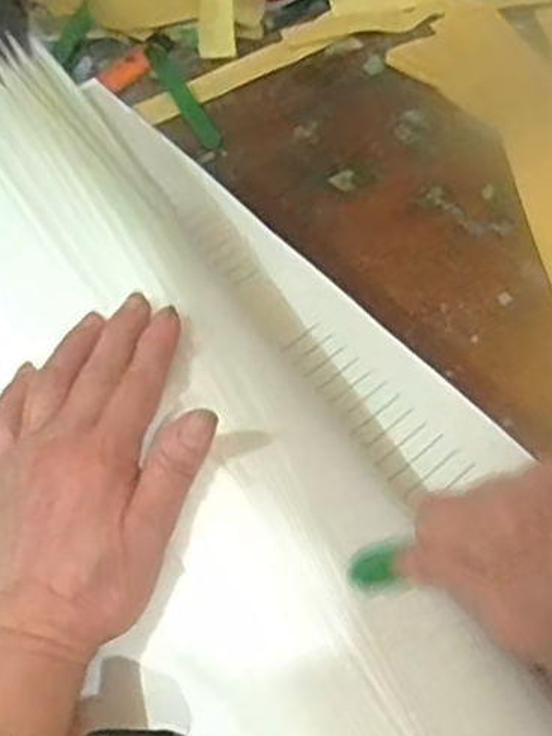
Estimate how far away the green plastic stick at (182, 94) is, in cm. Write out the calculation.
Edges: (149, 40), (214, 152)
Real size: about 10.3 cm
Size in pixels = sqrt((214 - 149)^2 + (152 - 40)^2) = 129 px
Focal length: about 920 px
Distance from the camera = focal length * real size / size in pixels = 920 * 10.3 / 129 = 73.5 cm
